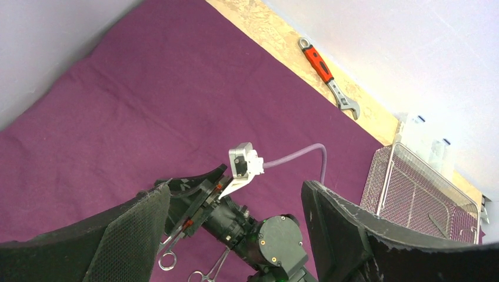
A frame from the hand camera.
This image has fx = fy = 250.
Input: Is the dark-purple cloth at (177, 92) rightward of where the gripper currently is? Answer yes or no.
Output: No
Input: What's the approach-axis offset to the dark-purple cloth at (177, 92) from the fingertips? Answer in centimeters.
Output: Approximately 31.8cm
